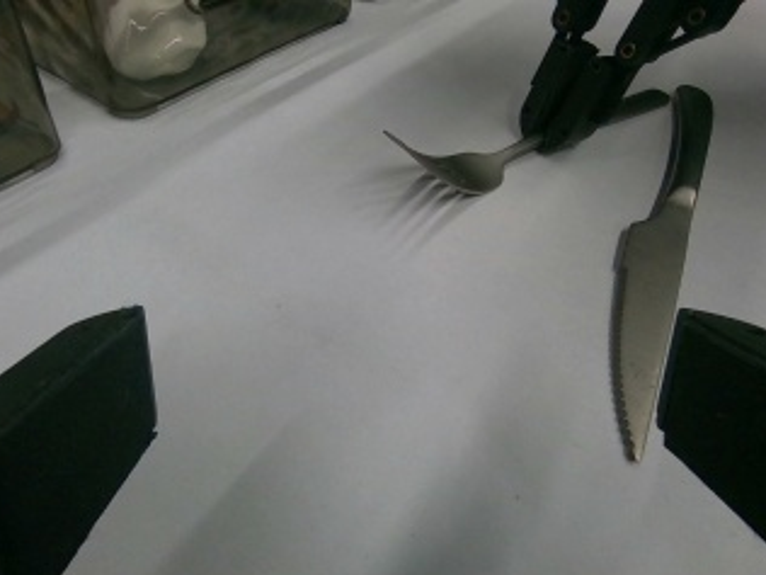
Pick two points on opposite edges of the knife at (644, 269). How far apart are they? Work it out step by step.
Real size: about 2.2 cm
Opposite edges: (618, 264), (680, 277)
Apparent size = sqrt((680 - 618)^2 + (277 - 264)^2) = 63 px
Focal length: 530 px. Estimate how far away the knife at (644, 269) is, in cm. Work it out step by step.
Depth = focal length * real size / apparent size = 530 * 2.2 / 63 = 18.5 cm
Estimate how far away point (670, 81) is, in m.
0.288
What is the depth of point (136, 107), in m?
0.199
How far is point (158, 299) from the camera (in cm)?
15.1
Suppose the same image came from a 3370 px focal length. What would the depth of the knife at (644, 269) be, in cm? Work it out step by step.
Depth = focal length * real size / apparent size = 3370 * 2.2 / 63 = 117.7 cm
